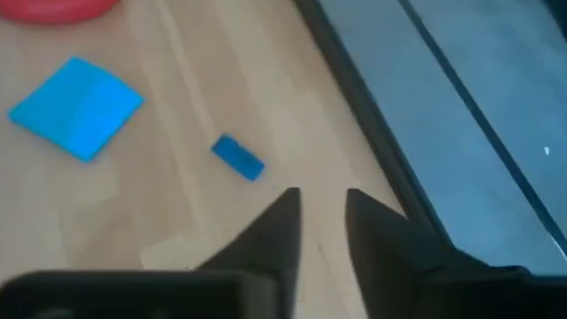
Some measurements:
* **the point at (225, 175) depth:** 12 inches.
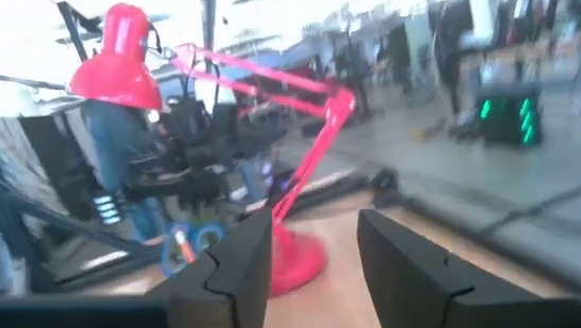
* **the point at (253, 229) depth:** 3 inches.
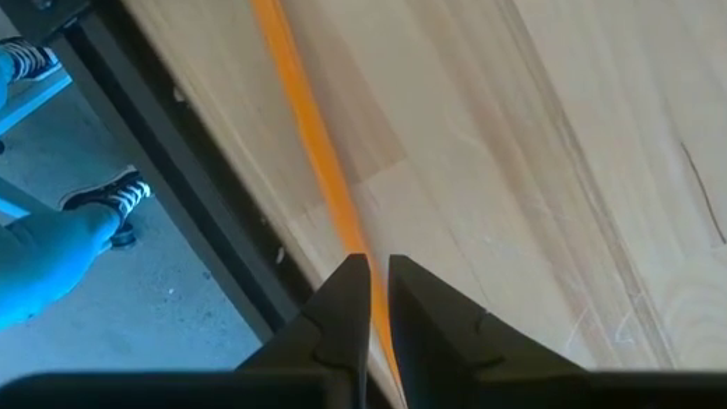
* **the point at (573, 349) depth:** 6 inches.
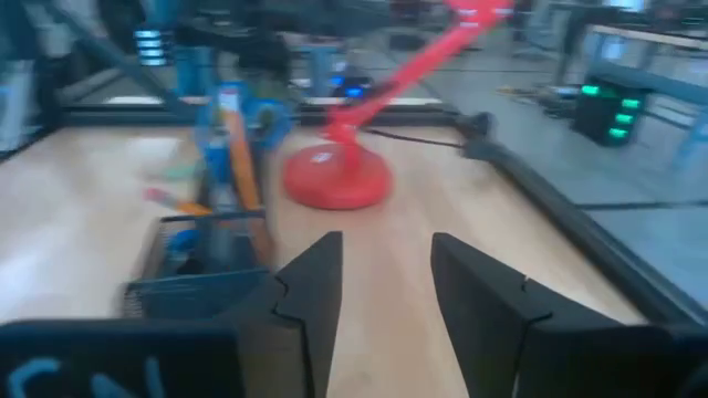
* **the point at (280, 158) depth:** 22 inches.
